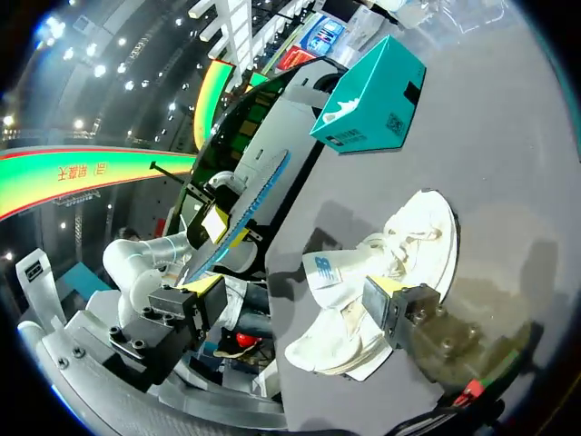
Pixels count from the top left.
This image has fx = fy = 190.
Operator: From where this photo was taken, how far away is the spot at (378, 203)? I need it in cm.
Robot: ~37.7cm
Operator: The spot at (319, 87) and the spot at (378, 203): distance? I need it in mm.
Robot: ~2611mm
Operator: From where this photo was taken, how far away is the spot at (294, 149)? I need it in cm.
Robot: ~251.0cm
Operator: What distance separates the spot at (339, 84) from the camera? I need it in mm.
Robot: ~628mm
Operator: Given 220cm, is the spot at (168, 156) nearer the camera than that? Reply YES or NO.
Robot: NO
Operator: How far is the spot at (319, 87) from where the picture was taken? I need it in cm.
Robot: ~232.6cm
